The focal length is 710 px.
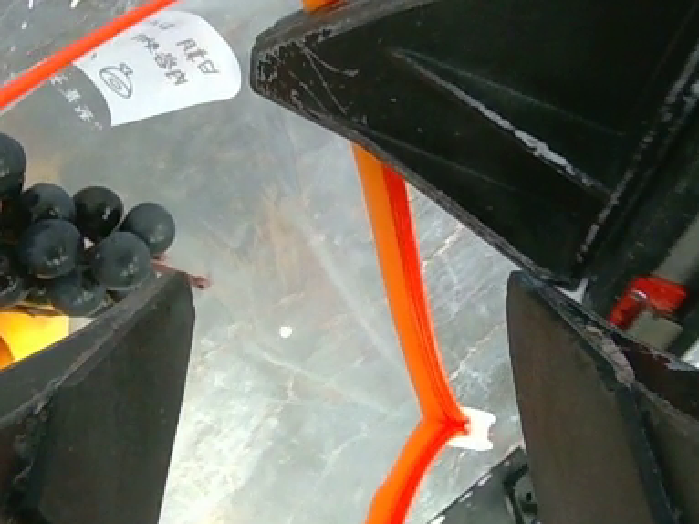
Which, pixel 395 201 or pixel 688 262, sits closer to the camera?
pixel 688 262

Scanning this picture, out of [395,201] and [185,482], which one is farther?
[185,482]

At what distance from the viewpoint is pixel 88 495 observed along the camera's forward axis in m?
0.093

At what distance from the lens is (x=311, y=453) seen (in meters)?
0.406

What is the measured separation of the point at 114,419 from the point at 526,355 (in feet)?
0.235

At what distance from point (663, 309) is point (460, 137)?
47 millimetres

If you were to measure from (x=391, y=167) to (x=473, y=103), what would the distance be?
25 millimetres

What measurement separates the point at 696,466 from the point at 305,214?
0.346 m

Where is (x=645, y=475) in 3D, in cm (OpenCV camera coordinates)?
(3.2, 2.3, 8.0)

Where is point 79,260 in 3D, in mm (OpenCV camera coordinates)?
(-80, -1, 213)

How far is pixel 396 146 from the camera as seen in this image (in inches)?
5.56

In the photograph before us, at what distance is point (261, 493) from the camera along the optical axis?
0.390m

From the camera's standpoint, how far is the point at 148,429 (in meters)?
0.119

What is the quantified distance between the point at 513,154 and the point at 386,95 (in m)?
0.027

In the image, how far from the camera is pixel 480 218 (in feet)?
0.443

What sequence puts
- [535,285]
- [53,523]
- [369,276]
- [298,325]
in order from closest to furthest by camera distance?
[53,523] < [535,285] < [298,325] < [369,276]

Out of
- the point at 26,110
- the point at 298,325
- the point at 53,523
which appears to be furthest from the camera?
the point at 298,325

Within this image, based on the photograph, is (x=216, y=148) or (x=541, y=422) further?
(x=216, y=148)

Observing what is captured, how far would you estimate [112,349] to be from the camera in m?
0.103

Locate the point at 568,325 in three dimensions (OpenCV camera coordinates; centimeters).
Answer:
(3.3, 1.0, 11.0)

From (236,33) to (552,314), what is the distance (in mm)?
315

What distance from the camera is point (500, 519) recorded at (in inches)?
18.70

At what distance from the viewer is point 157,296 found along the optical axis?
128 mm
